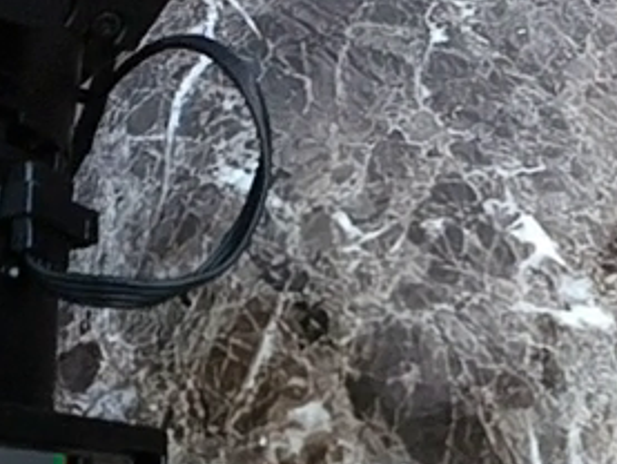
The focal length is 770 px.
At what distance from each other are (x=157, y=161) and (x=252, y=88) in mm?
42

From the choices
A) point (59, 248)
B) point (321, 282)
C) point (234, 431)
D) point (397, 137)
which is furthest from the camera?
point (397, 137)

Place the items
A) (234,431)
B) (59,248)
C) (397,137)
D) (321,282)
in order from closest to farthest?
(59,248)
(234,431)
(321,282)
(397,137)

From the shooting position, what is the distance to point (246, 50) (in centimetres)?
27.9

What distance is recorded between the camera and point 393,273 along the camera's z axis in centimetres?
21.2

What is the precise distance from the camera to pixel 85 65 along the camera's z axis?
15.1cm

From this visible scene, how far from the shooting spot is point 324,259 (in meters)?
0.217

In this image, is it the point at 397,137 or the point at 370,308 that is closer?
the point at 370,308

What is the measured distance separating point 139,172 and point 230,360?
3.11 inches

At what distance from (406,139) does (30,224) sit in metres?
0.142

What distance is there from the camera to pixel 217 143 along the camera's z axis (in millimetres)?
251

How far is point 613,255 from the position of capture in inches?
8.18

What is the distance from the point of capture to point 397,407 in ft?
0.613

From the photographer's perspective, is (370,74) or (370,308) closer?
(370,308)

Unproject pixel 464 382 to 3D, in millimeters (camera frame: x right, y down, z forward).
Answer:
(40, 38, 189)

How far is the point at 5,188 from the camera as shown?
12.9 cm

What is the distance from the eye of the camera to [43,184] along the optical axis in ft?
0.438

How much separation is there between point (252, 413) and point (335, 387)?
0.073 ft

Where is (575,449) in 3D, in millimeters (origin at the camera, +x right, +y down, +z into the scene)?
(66, 52, 175)

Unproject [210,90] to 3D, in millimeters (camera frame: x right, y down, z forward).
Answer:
(-34, -50, 267)

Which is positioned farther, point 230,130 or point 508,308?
point 230,130

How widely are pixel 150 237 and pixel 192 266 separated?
19mm

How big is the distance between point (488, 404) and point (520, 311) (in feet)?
0.096
